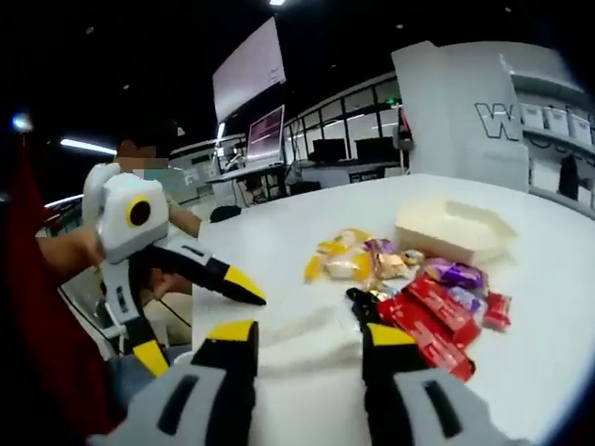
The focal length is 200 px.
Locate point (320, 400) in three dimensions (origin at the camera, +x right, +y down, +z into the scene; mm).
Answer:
(12, 107, 83)

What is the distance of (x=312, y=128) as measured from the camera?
4.700 meters

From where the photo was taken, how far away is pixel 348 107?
11.964 ft

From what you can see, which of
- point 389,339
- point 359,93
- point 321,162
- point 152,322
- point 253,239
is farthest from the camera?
point 359,93

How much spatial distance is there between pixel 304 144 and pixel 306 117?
785mm

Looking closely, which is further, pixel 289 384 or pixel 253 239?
pixel 253 239

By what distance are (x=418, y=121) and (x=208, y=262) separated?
2.814m

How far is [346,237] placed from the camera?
26.5 centimetres

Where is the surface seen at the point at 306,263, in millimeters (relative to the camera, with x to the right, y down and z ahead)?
(12, 53, 250)

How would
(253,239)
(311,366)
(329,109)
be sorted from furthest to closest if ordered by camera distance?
(329,109) > (253,239) > (311,366)

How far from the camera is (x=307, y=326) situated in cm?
14.8

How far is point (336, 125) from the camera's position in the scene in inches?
161.14

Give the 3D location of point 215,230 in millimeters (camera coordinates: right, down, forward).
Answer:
(-206, 18, 466)

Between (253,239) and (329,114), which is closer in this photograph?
(253,239)

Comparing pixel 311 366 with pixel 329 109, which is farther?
pixel 329 109

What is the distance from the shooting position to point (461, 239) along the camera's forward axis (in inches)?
8.68

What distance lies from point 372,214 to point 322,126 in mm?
4684

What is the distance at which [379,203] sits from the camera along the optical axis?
475 mm

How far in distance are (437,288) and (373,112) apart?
3984 millimetres

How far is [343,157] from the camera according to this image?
298.1cm

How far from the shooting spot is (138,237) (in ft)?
0.442

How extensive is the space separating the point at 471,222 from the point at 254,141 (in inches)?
37.03

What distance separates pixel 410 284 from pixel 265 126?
882 millimetres
